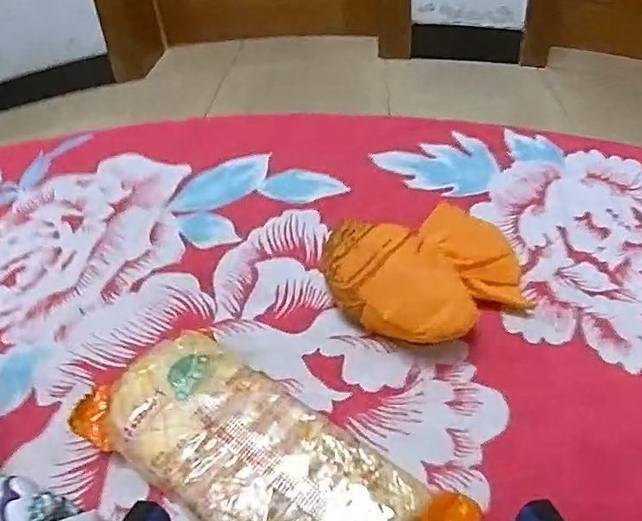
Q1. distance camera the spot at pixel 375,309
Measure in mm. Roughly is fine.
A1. 158 millimeters

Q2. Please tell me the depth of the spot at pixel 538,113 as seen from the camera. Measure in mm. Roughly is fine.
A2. 1362 millimeters

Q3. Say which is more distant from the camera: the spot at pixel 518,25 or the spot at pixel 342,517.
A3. The spot at pixel 518,25

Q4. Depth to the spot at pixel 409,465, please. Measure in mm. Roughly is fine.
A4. 137 millimeters

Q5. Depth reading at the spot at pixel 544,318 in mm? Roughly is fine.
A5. 170 millimeters

